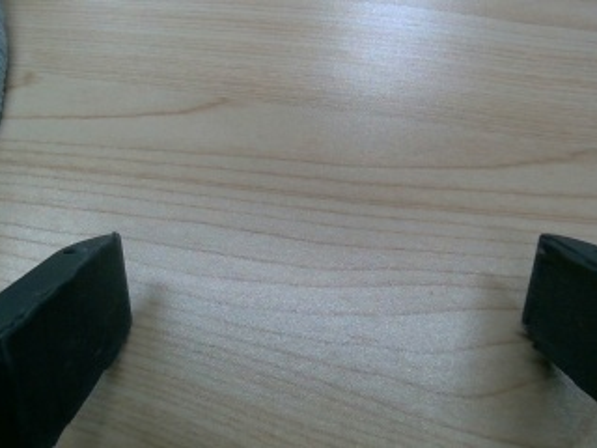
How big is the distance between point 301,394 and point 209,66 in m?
0.105

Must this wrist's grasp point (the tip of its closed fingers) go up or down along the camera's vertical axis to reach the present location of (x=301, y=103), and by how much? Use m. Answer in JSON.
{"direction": "up", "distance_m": 0.044}

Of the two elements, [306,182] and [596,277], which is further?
[306,182]

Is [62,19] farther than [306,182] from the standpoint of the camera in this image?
Yes

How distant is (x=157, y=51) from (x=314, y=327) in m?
0.106

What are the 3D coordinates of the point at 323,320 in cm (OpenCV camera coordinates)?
(0.6, 2.3, 9.8)

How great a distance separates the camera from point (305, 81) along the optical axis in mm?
132

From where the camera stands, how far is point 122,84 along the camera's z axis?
0.130m

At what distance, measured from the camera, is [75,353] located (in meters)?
0.066

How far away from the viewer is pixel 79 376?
67mm

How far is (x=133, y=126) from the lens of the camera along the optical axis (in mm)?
123

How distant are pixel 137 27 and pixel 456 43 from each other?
0.367ft

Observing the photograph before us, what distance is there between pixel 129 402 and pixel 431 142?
10.5cm

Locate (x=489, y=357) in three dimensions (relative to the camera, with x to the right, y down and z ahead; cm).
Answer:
(4.4, 3.1, 9.4)

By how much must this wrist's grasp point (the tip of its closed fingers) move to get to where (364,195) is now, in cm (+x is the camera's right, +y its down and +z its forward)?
(1.1, -1.4, 0.0)

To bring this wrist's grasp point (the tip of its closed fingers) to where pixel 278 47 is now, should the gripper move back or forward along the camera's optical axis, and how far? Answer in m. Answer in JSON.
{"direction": "forward", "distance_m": 0.026}

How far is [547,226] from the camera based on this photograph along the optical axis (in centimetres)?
10.9

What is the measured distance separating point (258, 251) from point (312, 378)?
3.4 centimetres

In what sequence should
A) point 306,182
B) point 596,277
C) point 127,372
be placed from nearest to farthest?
point 596,277 < point 127,372 < point 306,182

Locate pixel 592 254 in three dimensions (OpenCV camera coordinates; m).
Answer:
(0.052, 0.005, 0.071)

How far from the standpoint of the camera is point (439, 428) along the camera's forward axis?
0.088 metres

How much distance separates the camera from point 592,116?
4.93 inches

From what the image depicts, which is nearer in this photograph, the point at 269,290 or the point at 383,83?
the point at 269,290

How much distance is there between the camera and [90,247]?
74 mm

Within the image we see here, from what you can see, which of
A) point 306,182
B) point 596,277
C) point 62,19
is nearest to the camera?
point 596,277

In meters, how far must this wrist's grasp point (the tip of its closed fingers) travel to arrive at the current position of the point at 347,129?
0.037

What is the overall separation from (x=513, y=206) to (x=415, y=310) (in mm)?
42
